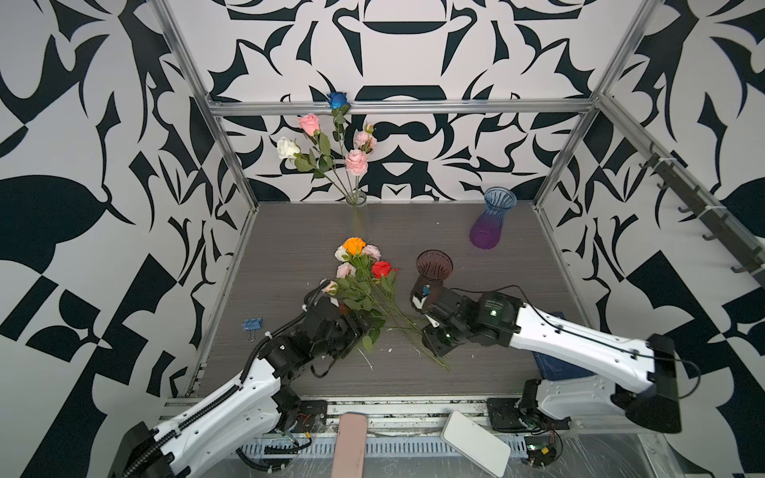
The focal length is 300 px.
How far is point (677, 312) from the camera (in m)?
0.690
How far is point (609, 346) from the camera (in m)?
0.435
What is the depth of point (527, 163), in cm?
115.6
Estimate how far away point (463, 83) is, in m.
0.930
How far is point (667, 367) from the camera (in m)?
0.456
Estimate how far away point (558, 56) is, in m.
0.869
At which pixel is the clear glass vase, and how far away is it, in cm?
(355, 198), 99.9 cm
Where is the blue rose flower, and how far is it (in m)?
(338, 101), 0.884 m
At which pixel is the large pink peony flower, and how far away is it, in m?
(356, 160), 0.881 m
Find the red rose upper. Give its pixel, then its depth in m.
(381, 269), 0.978 m
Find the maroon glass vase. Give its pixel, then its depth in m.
(433, 266), 0.838 m
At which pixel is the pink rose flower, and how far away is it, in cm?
(310, 123), 84.2 cm
